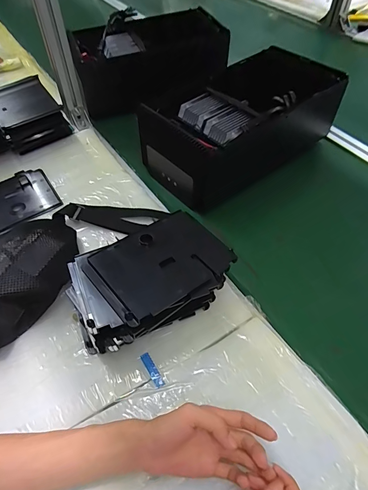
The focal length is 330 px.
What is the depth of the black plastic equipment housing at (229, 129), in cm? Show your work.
Endpoints: (147, 170), (349, 78)
Actual size: about 42.9 cm
Size in pixels = sqrt((349 - 147)^2 + (170 - 78)^2) = 222 px
Depth = focal length * actual size / size in pixels = 330 * 42.9 / 222 = 63.8 cm
